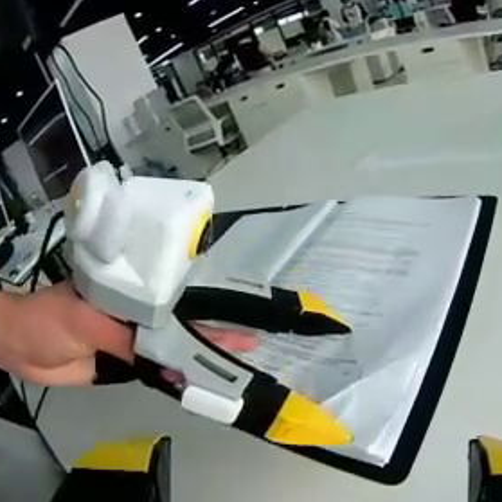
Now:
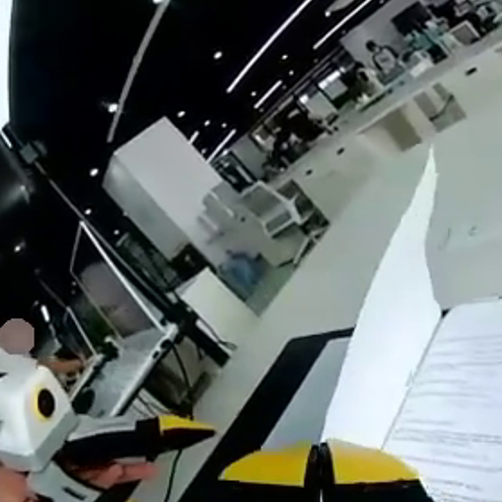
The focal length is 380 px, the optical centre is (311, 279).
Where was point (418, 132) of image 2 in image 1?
[357, 85]
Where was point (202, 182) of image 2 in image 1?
[138, 85]
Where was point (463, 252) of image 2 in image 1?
[367, 170]
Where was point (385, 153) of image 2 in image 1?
[320, 96]
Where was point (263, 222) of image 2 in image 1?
[186, 135]
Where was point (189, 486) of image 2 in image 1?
hidden
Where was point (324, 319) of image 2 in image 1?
[242, 203]
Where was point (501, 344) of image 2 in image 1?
[379, 222]
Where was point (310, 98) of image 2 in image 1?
[265, 31]
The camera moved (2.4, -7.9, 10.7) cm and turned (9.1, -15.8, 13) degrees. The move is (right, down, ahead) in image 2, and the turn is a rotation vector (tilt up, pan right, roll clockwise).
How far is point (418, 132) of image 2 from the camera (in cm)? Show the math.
Match in image 1: (357, 85)
Lens distortion: too large to triangulate
Depth by eye ≈ 306.3 cm
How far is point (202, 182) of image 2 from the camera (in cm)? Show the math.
Match in image 1: (138, 85)
Lens distortion: too large to triangulate
Depth by eye ≈ 462.4 cm
